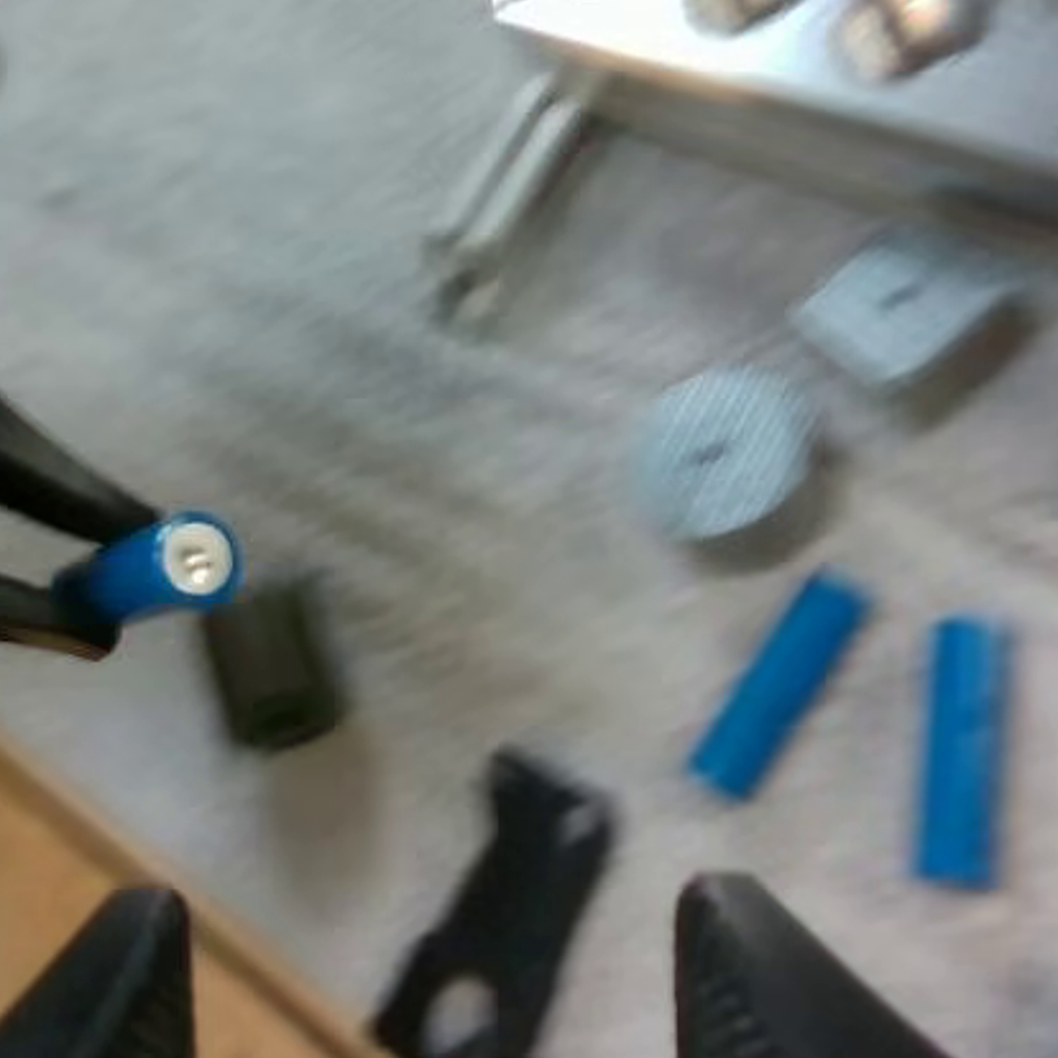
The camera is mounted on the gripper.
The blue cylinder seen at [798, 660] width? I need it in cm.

1.8 centimetres

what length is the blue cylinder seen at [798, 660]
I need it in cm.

6.3 centimetres

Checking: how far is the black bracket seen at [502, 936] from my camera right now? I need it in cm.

41.4 centimetres

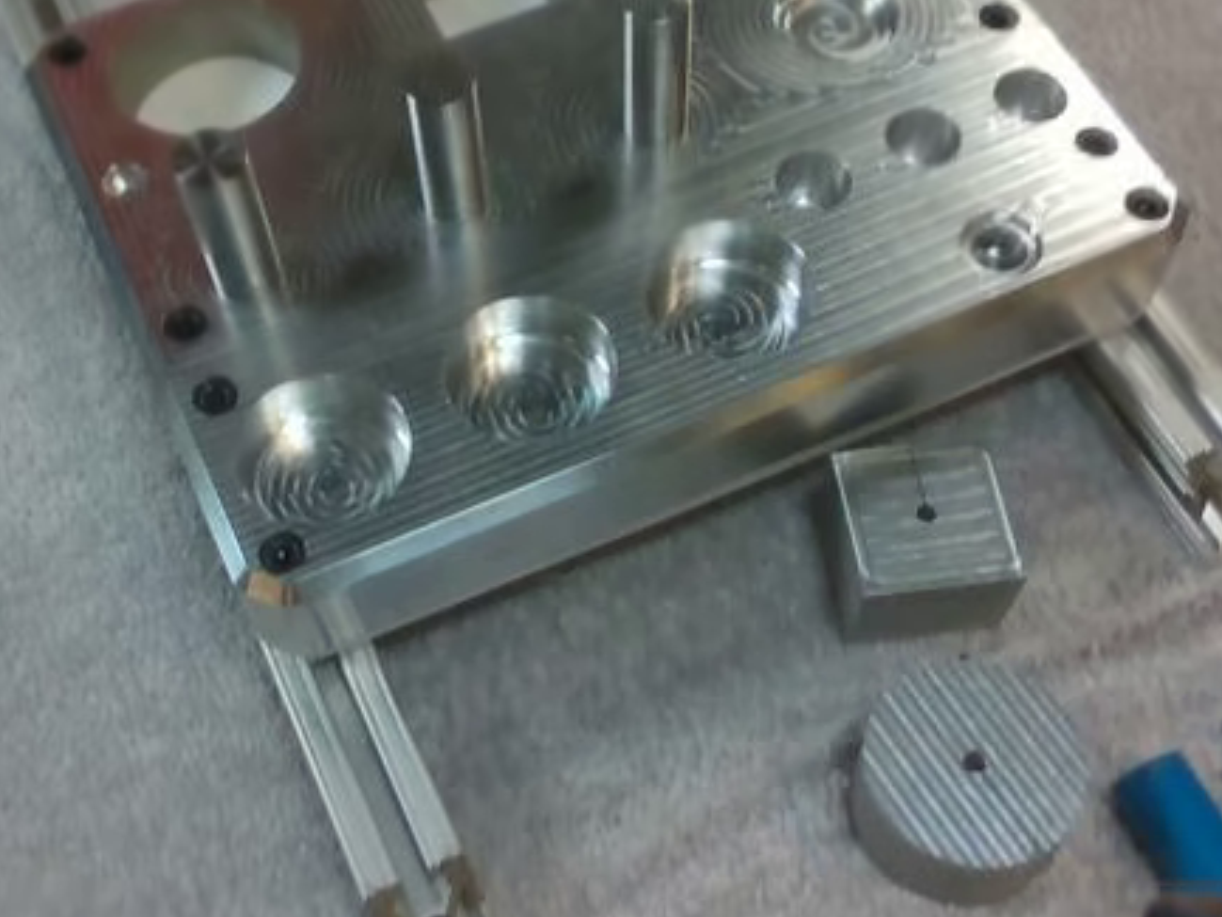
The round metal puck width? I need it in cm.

4.8 centimetres

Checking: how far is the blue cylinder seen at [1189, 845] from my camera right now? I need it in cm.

38.4 centimetres

